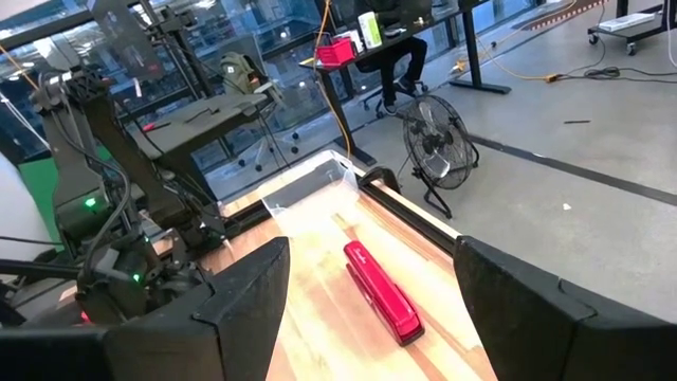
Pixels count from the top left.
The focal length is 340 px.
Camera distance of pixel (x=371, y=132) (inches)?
124.4 in.
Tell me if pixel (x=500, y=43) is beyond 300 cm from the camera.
Yes.
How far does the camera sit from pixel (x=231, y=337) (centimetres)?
6.3 cm.
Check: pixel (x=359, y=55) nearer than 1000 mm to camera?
No.
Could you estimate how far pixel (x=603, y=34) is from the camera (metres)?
3.294 m.
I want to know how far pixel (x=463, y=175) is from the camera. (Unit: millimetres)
2076 mm.
